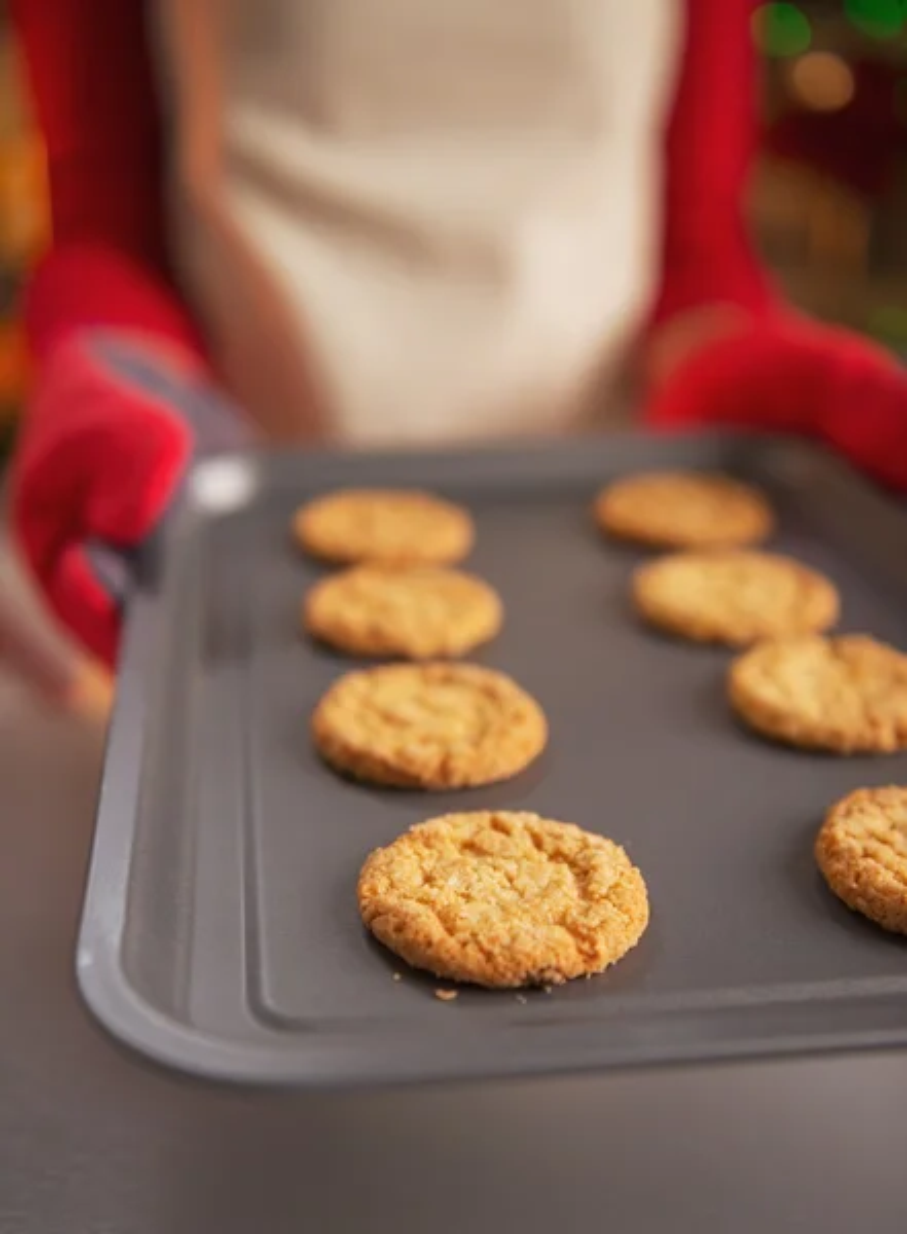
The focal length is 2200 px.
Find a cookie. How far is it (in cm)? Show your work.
Location: (504, 899)
Edges: (358, 891), (646, 908)
Size in pixels = √((646 − 358)² + (908 − 891)²) = 289 px
Physical size ≈ 7.4 cm
Depth = focal length × physical size ÷ size in pixels = 2200 × 7.4 ÷ 289 = 56.3 cm
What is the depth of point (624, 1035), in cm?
51.5
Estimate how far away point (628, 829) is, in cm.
61.2
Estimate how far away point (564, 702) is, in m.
0.681
